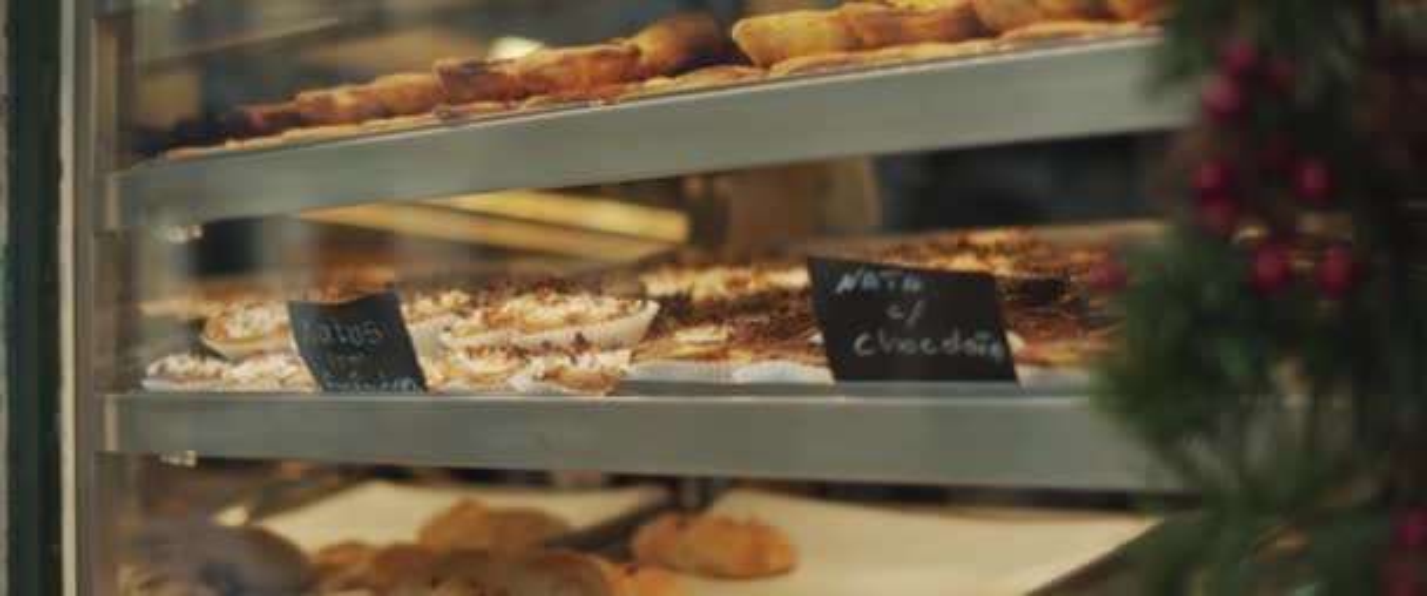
camera proximity the pastry at pixel 714,547 vs the black chalkboard label at pixel 909,322: black chalkboard label
measured depth of the metal shelf at pixel 677,139 (cm): 110.3
the pastry at pixel 714,547 major axis length (cm): 9.9
